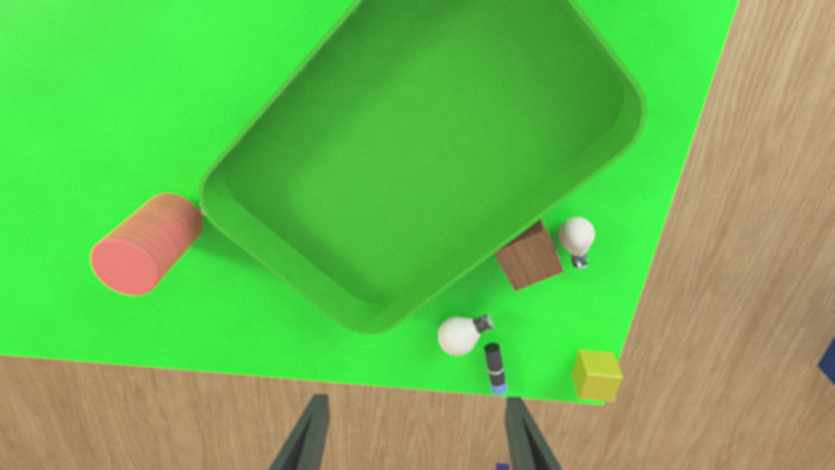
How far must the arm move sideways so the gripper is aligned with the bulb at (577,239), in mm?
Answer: Right by 112 millimetres.
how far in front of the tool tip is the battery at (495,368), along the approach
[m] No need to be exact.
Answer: 0.24 metres.
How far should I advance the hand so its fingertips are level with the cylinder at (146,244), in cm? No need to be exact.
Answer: 19 centimetres.
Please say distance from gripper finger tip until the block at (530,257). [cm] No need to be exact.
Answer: 23 centimetres.
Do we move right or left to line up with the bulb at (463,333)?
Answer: Right.
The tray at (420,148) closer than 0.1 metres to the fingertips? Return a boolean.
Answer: False
